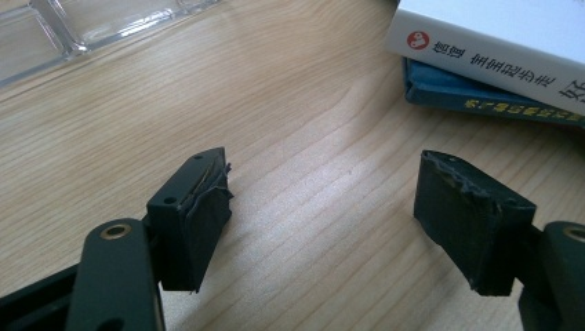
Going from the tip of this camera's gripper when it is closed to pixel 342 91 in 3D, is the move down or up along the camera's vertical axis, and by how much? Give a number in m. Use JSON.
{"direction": "up", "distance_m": 0.035}

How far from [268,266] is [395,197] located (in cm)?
5.2

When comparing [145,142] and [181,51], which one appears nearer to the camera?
[145,142]

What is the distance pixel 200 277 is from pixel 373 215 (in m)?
0.06

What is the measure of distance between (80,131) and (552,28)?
16.5cm

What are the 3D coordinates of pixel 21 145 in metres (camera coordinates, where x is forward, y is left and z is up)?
(0.114, 0.104, 0.008)

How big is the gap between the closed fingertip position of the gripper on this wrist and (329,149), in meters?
0.01

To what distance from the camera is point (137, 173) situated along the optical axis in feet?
0.36

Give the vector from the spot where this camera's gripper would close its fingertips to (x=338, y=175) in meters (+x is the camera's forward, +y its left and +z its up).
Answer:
(0.001, -0.007, -0.002)

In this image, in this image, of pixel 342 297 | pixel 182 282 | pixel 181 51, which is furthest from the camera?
pixel 181 51

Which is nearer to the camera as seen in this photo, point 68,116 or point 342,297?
point 342,297

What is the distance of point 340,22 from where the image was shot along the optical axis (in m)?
0.15

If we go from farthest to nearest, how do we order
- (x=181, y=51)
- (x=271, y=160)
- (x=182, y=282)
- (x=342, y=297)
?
1. (x=181, y=51)
2. (x=271, y=160)
3. (x=342, y=297)
4. (x=182, y=282)

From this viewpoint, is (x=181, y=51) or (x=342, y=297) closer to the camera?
(x=342, y=297)

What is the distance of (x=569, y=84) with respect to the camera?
86mm

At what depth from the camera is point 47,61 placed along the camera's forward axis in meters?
0.13

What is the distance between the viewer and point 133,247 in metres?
0.06

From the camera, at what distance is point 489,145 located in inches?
4.80

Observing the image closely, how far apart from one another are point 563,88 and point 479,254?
6.1 centimetres

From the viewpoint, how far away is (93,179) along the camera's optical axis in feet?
0.35

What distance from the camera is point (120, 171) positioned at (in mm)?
110

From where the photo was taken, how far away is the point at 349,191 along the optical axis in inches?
4.33

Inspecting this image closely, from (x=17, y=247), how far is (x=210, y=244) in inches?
2.82

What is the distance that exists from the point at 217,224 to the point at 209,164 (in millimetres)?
16

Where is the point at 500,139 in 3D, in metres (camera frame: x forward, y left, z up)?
(0.123, -0.086, 0.011)

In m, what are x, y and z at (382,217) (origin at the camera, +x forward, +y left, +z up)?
(0.106, -0.032, -0.018)

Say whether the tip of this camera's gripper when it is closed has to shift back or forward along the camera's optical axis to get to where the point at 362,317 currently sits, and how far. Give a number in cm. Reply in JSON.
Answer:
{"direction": "back", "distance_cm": 2.1}
